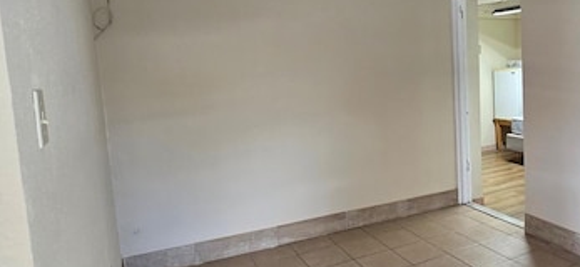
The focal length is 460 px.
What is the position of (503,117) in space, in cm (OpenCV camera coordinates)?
(324, -23, 653)

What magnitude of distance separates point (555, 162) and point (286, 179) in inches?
74.0

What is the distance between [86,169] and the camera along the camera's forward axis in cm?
172

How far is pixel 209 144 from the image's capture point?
327 centimetres

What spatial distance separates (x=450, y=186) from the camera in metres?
3.92

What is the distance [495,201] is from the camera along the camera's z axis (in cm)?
415

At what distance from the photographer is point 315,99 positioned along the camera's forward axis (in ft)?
11.3

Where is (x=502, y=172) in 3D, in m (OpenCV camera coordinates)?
(2.54, 0.48, 5.20)

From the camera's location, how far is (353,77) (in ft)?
11.5

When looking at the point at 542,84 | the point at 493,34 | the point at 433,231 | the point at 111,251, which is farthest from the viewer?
the point at 493,34

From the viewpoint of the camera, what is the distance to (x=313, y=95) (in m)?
3.43

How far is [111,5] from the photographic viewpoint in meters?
2.99

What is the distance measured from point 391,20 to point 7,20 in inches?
122

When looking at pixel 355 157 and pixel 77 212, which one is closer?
pixel 77 212

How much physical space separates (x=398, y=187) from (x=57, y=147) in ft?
9.77

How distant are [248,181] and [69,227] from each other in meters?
2.17

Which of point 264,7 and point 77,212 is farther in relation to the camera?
point 264,7

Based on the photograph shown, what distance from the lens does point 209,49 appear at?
318cm

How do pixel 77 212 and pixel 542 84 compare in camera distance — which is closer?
pixel 77 212

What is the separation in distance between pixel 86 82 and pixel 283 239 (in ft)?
6.16

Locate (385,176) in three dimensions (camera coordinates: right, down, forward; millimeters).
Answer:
(785, 345, 3715)

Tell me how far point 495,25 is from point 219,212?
17.1 ft

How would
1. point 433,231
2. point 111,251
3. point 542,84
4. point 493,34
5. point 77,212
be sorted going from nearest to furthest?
point 77,212 → point 111,251 → point 542,84 → point 433,231 → point 493,34
